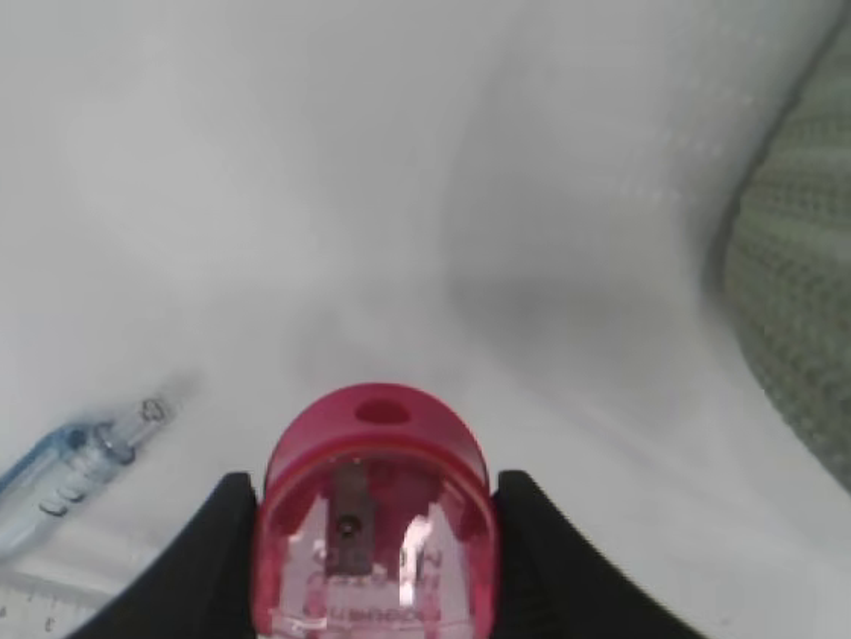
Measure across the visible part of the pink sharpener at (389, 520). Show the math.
Physical size ≈ 3.2 cm
Opposite edges: (258, 512), (497, 527)
Size in the image = √((497 − 258)² + (527 − 512)²) = 239 px
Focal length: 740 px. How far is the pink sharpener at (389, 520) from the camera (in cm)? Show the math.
Depth = focal length × physical size / size in the image = 740 × 3.2 / 239 = 9.9 cm
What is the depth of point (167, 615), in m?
0.078
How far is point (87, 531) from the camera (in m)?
0.169
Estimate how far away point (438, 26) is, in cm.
13.9
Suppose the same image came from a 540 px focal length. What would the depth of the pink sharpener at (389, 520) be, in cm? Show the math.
Depth = focal length × physical size / size in the image = 540 × 3.2 / 239 = 7.2 cm
